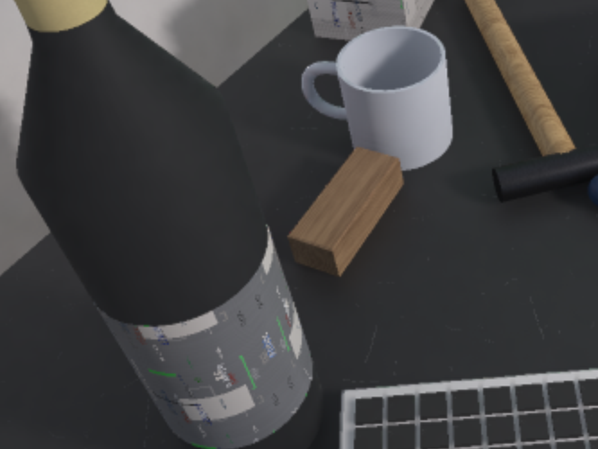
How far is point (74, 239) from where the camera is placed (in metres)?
0.366

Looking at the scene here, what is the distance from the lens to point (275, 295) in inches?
17.09

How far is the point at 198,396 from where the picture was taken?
0.443m

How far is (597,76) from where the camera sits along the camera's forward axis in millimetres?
688

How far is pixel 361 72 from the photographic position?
0.675 m

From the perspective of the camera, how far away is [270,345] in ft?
1.450

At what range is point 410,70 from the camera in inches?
26.82

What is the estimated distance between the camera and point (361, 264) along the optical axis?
602 millimetres
